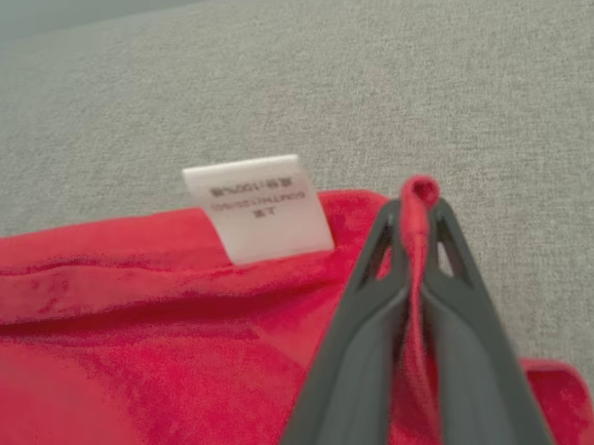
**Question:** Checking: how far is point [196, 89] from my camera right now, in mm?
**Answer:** 269 mm

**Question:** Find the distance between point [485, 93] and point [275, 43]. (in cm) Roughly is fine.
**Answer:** 12 cm

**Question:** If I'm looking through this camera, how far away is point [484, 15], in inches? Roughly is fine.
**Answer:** 9 in

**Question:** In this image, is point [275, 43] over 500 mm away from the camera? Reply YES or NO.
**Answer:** NO

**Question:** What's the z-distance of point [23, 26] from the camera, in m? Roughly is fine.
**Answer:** 0.72 m

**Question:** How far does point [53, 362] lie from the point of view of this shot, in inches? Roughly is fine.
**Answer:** 8 in

